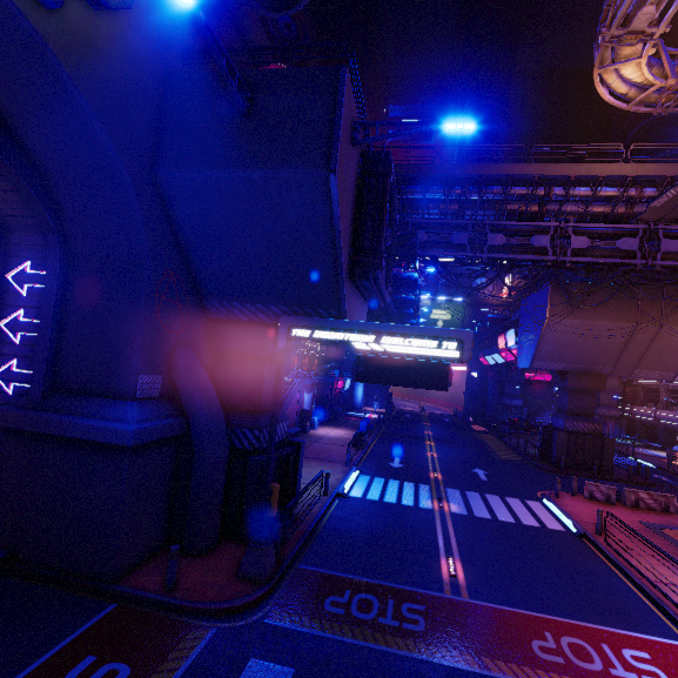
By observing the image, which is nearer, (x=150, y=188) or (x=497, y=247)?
(x=150, y=188)

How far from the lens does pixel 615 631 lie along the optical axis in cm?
934

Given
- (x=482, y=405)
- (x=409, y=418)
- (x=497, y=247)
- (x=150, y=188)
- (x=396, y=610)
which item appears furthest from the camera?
(x=482, y=405)

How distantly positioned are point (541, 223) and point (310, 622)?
24.6 meters

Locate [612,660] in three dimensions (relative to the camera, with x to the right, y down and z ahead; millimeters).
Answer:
(6358, 7479, 8281)

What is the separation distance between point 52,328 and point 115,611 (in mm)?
7419

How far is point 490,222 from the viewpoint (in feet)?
80.2

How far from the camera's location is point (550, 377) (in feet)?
182

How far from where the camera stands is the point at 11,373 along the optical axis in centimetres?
1102

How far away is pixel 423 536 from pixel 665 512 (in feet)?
49.1

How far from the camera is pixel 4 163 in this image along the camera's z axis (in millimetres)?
9393

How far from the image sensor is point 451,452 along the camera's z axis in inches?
1199

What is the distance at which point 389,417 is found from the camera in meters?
50.0

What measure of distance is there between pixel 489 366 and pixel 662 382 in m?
20.4

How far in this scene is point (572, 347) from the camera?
2738 centimetres

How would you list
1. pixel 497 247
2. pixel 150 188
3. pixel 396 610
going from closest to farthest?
pixel 396 610 → pixel 150 188 → pixel 497 247

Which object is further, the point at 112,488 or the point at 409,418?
the point at 409,418

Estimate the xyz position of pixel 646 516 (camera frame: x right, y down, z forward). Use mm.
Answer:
(15555, 8977, 18214)

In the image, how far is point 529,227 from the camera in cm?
2434

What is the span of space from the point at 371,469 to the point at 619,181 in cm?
2280

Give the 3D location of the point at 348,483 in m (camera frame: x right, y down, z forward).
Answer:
(0.51, 7.57, 19.35)

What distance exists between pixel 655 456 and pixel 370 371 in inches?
1708

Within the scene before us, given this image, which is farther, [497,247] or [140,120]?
[497,247]
